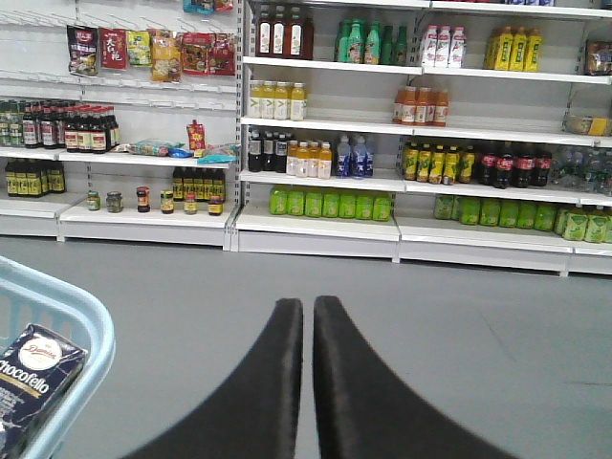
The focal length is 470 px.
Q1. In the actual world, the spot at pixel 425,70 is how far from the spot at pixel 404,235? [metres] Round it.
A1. ~0.84 m

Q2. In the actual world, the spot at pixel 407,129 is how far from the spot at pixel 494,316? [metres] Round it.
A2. ~0.98 m

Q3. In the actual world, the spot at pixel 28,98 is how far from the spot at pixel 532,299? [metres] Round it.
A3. ~2.90 m

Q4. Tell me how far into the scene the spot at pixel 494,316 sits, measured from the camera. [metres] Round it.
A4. ~2.07 m

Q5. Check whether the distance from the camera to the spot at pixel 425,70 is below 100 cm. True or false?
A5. false

